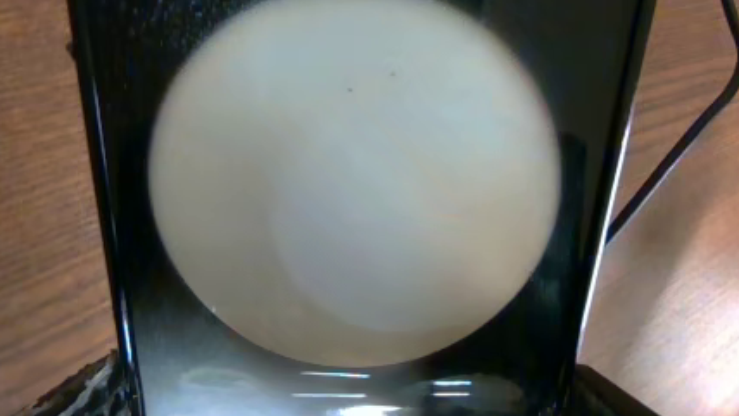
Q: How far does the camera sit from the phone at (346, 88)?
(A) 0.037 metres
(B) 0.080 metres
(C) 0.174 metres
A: B
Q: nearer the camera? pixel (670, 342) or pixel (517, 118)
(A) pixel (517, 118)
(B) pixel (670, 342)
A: A
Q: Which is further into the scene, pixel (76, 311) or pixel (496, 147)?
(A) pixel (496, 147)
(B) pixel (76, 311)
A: B
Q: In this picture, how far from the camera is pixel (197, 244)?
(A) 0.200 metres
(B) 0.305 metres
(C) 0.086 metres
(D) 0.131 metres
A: C
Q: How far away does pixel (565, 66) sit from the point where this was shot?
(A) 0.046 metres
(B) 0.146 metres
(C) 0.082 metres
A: C
